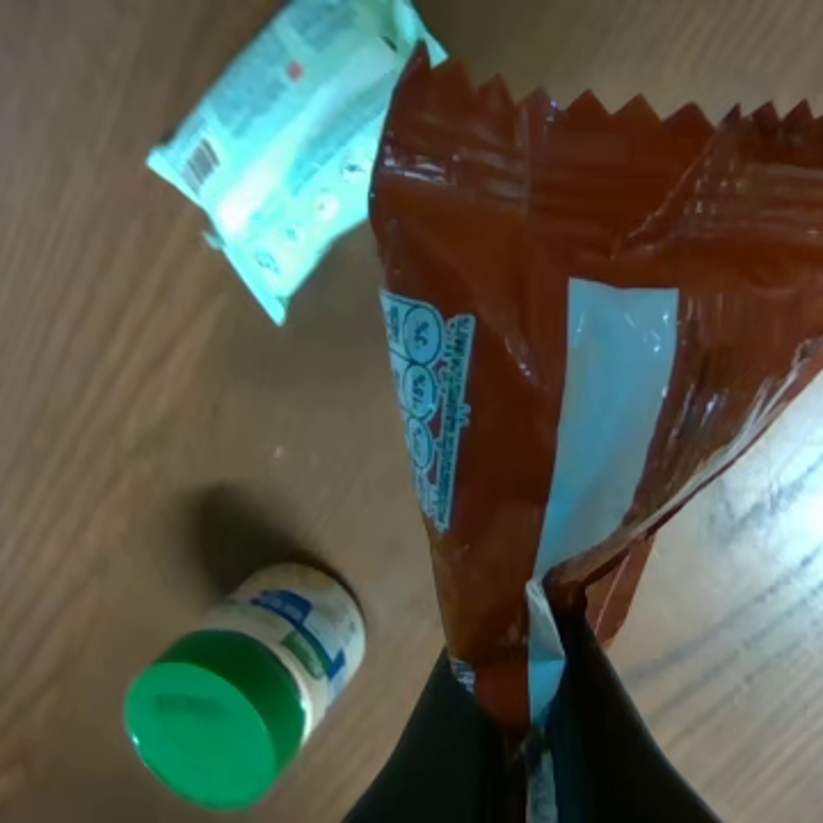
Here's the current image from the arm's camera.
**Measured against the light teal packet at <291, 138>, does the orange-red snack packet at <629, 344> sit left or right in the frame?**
right

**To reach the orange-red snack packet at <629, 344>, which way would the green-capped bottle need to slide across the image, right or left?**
right

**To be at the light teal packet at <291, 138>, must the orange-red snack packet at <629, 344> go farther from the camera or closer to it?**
farther

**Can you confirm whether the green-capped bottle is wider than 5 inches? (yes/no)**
no

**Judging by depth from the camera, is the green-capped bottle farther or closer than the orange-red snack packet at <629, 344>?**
farther

